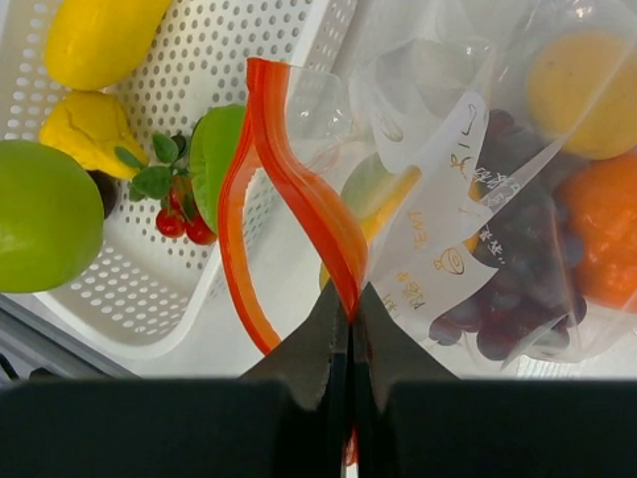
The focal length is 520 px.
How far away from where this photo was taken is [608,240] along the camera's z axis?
24.4cm

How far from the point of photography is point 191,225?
407 millimetres

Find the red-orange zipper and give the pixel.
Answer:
[292,169]

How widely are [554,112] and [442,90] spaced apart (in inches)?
3.10

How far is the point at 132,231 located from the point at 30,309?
0.188 m

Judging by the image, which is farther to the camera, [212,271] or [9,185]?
[212,271]

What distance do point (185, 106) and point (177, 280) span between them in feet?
0.478

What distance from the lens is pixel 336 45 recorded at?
328mm

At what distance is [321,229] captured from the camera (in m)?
0.117

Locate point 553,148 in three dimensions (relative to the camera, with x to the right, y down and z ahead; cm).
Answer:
(12.2, -4.7, 25.8)

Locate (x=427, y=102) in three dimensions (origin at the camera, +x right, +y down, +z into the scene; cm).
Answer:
(7.0, -8.7, 32.1)

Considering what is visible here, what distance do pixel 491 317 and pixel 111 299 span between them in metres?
0.293

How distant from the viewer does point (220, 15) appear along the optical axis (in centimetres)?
39.0

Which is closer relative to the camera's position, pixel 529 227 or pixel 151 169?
pixel 529 227

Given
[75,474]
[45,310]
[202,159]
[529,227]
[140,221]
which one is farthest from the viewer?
[45,310]

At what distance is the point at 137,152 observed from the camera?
1.361ft

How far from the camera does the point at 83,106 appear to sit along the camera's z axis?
1.329 feet

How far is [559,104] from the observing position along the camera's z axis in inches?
10.19
